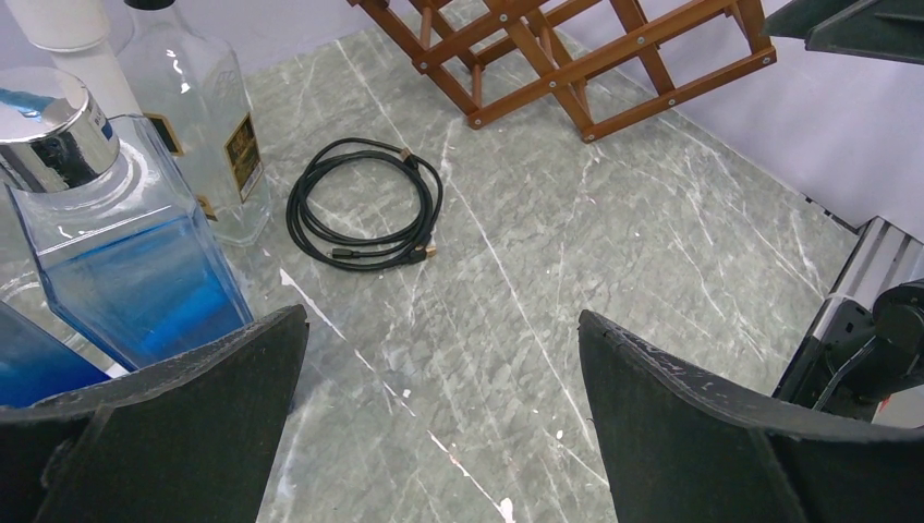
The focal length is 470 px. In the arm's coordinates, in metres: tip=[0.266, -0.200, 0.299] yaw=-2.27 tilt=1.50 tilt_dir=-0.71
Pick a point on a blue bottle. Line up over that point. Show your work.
Blue bottle: at (143, 271)
Going straight down, the gripper lands at: (399, 486)
Gap right in the picture: about -0.116 m
Gap up in the picture: about 0.031 m
Picture right, in the arm's axes = (cos(yaw), sin(yaw)) = (cos(-2.27), sin(-2.27)) = (-0.644, -0.765)
Picture up, in the arm's axes = (-sin(yaw), cos(yaw)) = (0.765, -0.644)
Move = gap right * picture right + gap up * picture up = -0.116 * (-0.644, -0.765) + 0.031 * (0.765, -0.644) = (0.098, 0.069) m
Goal = tip + move = (0.266, -0.200) + (0.098, 0.069) = (0.364, -0.131) m
Length of the move = sqrt(0.098^2 + 0.069^2) = 0.120 m
Lined up before moving (within 0.02 m)? 0.120 >= 0.02, so no
